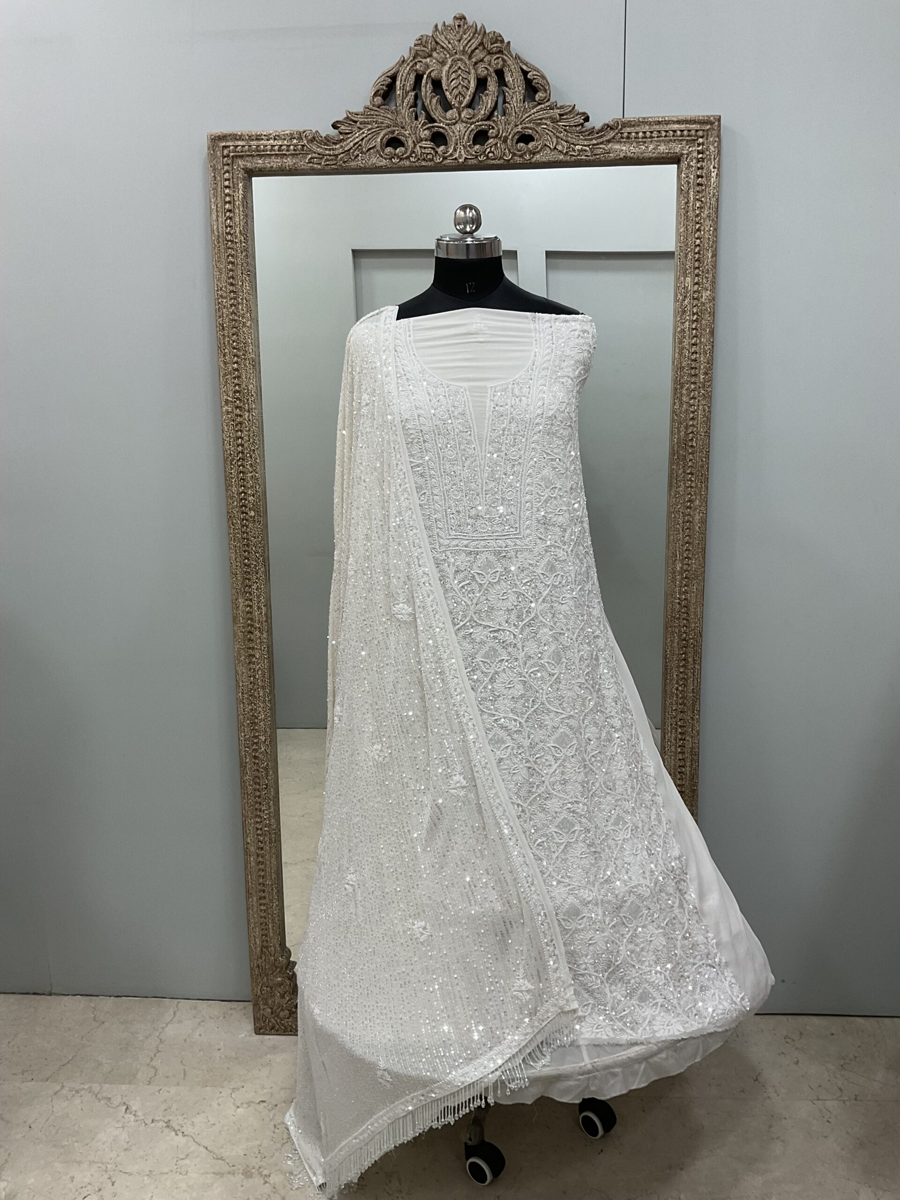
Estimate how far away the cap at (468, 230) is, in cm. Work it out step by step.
Edges: (435, 241), (501, 241)
True span ≈ 10.4 cm
Span in pixels = 501 - 435 = 66 px
Focal length ≈ 1010 px
Distance = focal length * true span / span in pixels = 1010 * 10.4 / 66 = 159.2 cm
